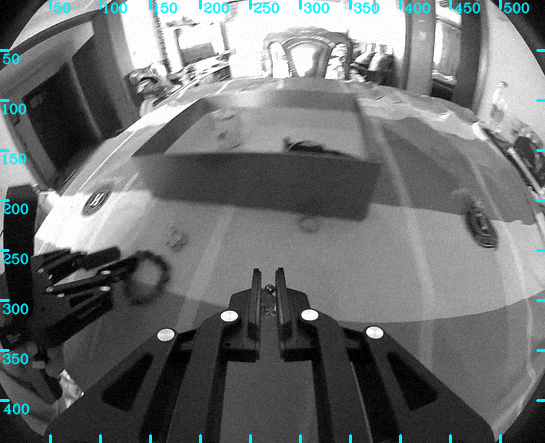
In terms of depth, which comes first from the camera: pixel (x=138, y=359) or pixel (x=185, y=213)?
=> Pixel (x=138, y=359).
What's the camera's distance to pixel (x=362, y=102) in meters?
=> Approximately 0.428 metres.
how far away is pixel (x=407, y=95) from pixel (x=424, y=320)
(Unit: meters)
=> Approximately 0.706 metres.
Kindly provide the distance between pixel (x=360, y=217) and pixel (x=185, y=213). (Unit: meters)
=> Approximately 0.195 metres.
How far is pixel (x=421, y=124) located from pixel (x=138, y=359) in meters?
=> Approximately 0.523 metres.
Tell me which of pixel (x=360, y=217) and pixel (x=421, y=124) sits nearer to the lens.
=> Pixel (x=360, y=217).
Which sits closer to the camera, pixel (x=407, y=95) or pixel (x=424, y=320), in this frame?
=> Pixel (x=424, y=320).
